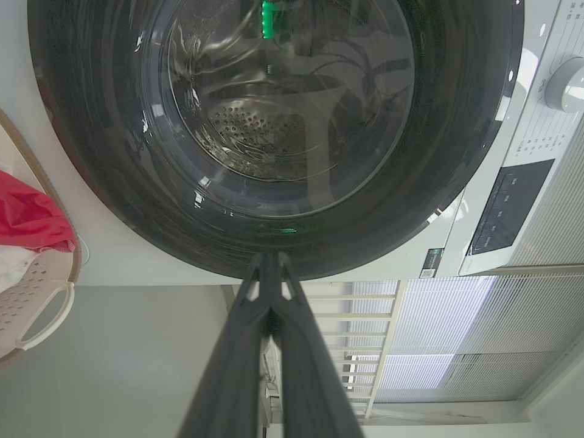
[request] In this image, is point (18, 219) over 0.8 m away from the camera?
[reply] No.
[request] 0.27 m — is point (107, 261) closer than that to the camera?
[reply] No.
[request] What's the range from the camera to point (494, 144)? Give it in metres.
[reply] 0.36
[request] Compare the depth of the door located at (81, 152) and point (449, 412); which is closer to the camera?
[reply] door located at (81, 152)
